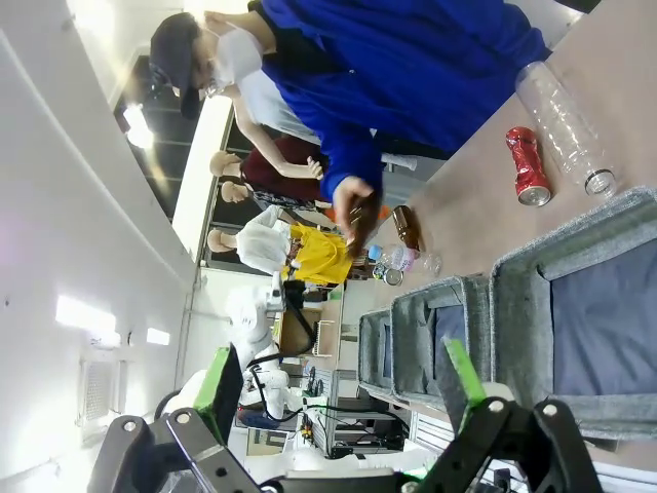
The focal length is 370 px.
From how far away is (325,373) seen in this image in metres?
2.478

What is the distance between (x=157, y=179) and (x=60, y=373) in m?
3.929

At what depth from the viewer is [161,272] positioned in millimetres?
4074

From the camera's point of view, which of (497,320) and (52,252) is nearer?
(497,320)

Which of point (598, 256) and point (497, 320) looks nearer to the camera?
point (598, 256)

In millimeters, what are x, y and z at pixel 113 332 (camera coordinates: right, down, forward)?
(-1870, 675, 2802)

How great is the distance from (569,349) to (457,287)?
26.3 cm

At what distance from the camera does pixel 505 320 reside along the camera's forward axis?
470mm

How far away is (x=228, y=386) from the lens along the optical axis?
0.127 m

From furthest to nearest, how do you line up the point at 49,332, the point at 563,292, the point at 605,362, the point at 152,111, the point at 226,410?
the point at 152,111 → the point at 49,332 → the point at 563,292 → the point at 605,362 → the point at 226,410

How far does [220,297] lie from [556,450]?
561.4cm

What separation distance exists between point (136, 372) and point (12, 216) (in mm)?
2316

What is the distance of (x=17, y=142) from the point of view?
4.576ft

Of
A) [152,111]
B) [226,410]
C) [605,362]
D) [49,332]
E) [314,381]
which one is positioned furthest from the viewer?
[152,111]

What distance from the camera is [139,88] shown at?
4.481 metres

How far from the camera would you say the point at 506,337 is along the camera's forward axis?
465 mm

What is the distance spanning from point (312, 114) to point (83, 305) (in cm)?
240.5

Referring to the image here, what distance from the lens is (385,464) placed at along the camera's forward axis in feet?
3.124

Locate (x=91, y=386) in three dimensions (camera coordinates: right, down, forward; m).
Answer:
(-1.821, 1.015, 2.321)

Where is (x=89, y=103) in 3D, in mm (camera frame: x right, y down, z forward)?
(-1634, -1030, 2021)

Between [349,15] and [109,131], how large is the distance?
257.0cm

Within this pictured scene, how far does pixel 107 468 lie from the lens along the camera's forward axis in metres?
0.072

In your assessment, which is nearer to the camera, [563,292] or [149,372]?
[563,292]
